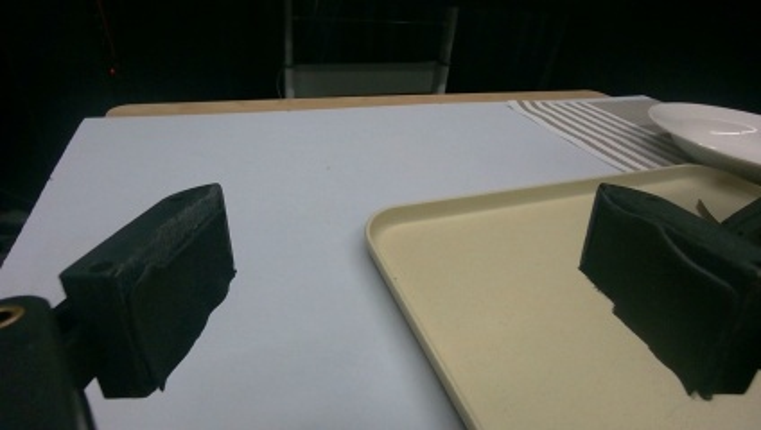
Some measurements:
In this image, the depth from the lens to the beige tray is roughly 239 millimetres.
